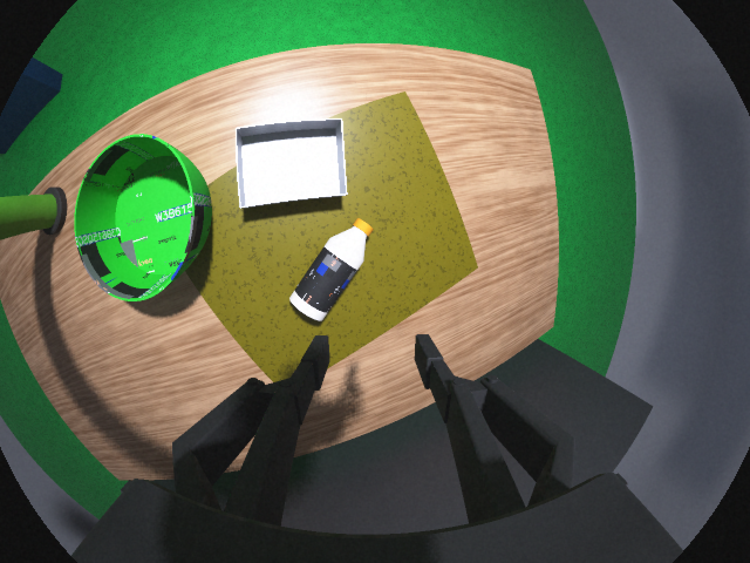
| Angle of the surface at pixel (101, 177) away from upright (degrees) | 3° |
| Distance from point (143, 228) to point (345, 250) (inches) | 13 inches |
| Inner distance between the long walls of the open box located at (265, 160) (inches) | 4 inches |
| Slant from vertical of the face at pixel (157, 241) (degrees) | 90° |
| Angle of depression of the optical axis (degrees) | 65° |
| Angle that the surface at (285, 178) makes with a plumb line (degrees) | 90° |
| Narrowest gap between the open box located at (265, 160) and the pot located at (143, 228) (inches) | 2 inches |
